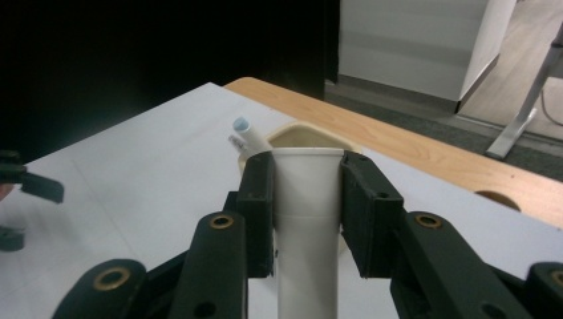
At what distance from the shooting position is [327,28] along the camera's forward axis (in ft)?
5.830

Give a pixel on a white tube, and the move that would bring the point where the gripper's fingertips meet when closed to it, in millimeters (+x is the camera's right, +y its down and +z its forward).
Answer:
[306, 225], offset (-1, 13, -27)

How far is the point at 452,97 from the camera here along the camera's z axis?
150.9 centimetres

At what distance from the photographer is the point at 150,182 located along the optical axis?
1.282 ft

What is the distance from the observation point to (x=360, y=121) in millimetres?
485

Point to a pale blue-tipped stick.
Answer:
(246, 136)

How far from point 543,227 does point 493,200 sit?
0.202ft

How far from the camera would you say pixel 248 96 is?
597 mm

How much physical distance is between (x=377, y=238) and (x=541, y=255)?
28.3 cm

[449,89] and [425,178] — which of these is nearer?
[425,178]

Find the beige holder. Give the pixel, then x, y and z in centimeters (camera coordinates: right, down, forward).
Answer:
[292,134], at (1.1, -2.2, 26.5)

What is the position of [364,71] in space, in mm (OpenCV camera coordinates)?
(520, -547, 1794)

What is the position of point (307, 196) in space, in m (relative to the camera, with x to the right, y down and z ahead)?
(0.008, 0.011, 0.086)

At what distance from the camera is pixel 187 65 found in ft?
3.251

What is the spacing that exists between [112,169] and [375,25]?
1597 millimetres

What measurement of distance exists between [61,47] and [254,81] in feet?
1.612

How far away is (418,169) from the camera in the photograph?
1.258 ft

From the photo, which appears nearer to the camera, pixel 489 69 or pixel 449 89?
pixel 449 89

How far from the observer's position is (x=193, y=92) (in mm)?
598

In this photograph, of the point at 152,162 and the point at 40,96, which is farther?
the point at 40,96
